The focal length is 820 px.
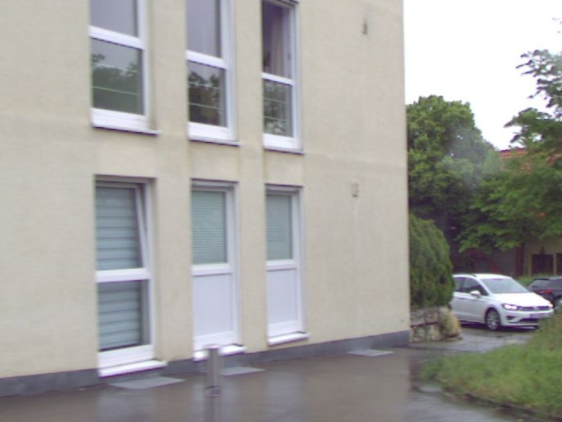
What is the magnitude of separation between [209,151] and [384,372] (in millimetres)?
5882

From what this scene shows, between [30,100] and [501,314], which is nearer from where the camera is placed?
[30,100]

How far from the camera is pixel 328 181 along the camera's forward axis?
13.4 meters

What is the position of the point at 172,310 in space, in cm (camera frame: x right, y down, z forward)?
(-136, 120, 1022)

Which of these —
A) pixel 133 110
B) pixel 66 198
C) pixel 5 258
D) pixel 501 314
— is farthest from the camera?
pixel 501 314

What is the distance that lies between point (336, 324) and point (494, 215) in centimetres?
3577

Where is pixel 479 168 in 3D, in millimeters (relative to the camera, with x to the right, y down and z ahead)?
(11752, -2385, 49536)

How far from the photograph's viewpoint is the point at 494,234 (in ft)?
154

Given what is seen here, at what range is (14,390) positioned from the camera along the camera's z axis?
8174mm

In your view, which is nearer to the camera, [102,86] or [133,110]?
[133,110]

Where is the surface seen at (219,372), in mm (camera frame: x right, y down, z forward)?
(-804, 2001, 10403)

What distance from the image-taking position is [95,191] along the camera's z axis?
9686 millimetres

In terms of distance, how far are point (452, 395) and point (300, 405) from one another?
148 inches

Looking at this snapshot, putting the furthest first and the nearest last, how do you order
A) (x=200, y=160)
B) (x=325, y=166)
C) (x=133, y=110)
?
(x=325, y=166) > (x=200, y=160) > (x=133, y=110)

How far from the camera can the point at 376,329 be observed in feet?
47.6

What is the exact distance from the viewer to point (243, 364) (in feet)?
36.5

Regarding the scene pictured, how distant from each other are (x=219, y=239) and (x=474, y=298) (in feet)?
46.8

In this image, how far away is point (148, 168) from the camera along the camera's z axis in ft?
32.7

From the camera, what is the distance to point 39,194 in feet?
28.3

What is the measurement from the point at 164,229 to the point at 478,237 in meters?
41.7

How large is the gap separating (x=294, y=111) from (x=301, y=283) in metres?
2.59

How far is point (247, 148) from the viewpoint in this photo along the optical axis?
11.6 m
